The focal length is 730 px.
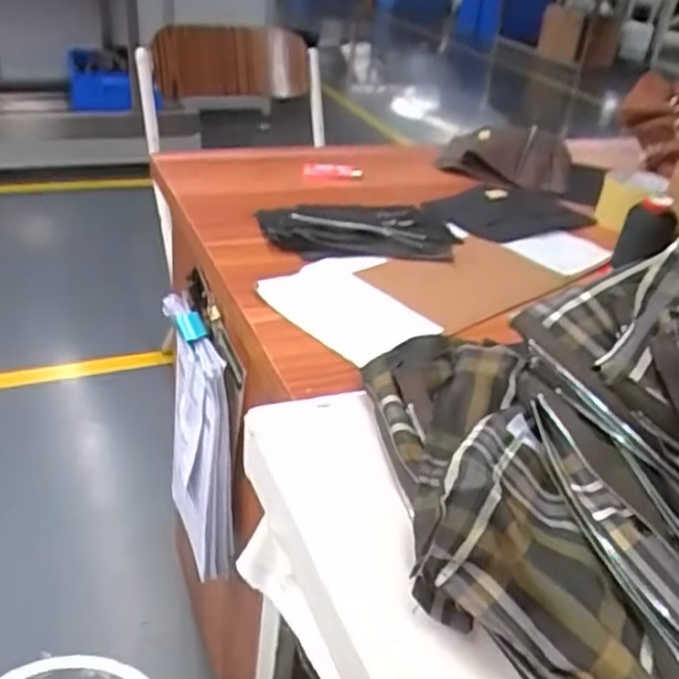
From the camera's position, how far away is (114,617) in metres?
1.731

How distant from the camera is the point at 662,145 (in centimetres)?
103.3

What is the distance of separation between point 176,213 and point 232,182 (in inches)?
5.88

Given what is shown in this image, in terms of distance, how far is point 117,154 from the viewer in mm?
2544

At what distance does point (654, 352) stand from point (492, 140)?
69.9 centimetres

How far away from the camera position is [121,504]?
67.46 inches

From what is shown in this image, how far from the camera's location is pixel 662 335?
40.8 cm

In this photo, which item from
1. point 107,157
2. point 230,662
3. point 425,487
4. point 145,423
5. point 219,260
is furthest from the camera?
point 107,157

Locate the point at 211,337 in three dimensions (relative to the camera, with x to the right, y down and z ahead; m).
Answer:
(-0.146, -0.003, 0.831)

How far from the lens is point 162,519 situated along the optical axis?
1.730 m

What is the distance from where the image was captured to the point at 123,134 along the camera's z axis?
97.66 inches

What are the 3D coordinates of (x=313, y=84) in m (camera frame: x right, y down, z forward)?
(-0.053, -0.519, 1.480)

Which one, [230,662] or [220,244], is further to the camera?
[230,662]

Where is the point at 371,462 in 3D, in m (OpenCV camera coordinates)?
(0.023, 0.087, 0.512)

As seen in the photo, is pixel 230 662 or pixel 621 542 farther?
pixel 230 662

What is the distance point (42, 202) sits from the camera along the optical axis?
2424 millimetres

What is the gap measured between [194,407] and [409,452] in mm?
421

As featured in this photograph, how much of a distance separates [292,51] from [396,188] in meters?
0.540

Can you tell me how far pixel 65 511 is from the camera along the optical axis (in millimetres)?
1751

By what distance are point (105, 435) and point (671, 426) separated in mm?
1459

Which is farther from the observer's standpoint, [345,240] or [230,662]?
[230,662]

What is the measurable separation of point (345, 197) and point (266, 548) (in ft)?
1.799

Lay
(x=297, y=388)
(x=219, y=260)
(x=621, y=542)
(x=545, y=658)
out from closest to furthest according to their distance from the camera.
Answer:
(x=545, y=658) < (x=621, y=542) < (x=297, y=388) < (x=219, y=260)
